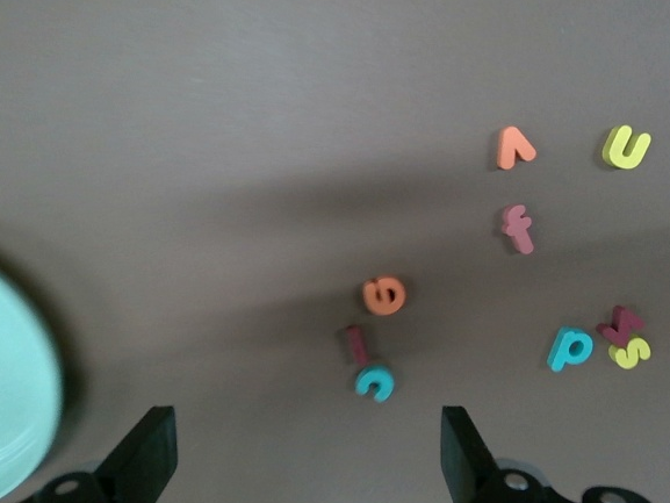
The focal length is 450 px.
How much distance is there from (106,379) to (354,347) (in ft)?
0.55

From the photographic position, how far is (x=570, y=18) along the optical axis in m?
0.26

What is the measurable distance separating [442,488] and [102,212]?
1.022ft

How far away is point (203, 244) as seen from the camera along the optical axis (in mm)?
284

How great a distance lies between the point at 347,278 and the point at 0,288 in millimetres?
205

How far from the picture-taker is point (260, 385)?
1.023ft

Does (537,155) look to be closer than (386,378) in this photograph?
Yes

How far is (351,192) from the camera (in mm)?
280

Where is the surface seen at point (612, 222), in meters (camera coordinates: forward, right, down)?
(0.293, 0.183, -0.019)

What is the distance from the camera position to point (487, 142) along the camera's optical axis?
276 mm

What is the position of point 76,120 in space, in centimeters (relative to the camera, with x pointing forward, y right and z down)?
(26.1, -15.1, -7.7)

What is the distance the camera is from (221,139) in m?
0.27

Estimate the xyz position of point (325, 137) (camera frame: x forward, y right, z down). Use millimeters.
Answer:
(271, -6, -69)

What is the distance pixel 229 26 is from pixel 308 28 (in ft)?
0.15

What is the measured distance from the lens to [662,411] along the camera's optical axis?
0.33 metres

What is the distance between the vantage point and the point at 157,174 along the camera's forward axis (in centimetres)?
27.2

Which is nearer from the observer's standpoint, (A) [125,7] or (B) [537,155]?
(A) [125,7]

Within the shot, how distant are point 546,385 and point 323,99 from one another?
0.25 m

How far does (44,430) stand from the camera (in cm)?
28.5

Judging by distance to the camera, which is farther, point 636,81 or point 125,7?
point 636,81

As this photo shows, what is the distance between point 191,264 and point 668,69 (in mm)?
319
